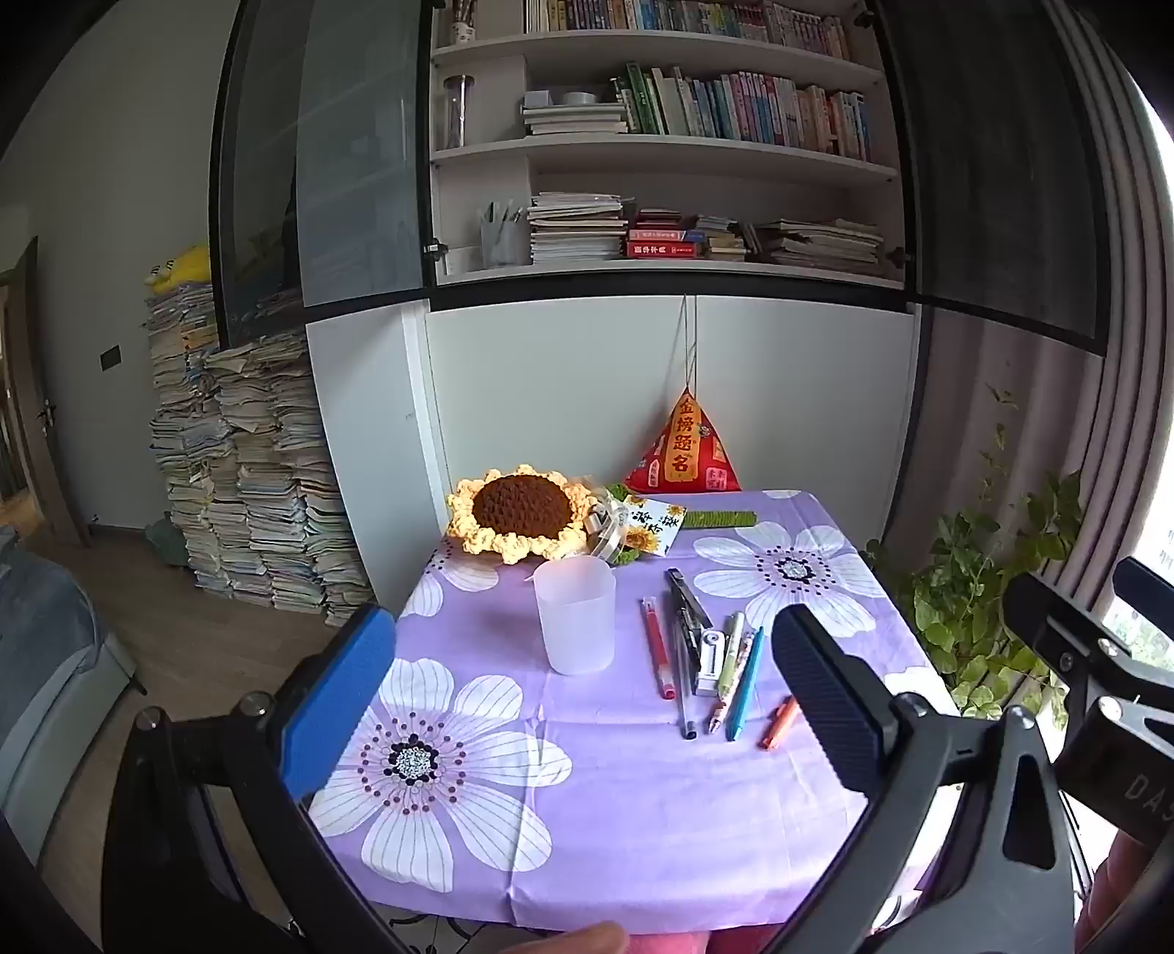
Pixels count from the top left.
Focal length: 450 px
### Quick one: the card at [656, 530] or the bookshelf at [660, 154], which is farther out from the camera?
The bookshelf lies farther out.

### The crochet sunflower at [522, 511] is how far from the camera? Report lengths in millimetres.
565 mm, roughly.

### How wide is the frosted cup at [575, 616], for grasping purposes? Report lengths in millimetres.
Somewhere near 67 mm.

